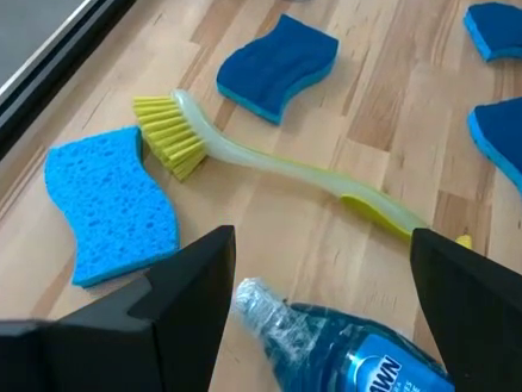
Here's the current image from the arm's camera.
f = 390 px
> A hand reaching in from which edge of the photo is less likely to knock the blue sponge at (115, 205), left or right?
right
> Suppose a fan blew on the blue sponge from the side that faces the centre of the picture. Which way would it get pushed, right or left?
left
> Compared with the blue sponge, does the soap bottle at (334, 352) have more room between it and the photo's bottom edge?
no
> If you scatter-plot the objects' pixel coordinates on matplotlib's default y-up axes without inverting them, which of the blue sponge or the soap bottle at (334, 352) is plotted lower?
the blue sponge
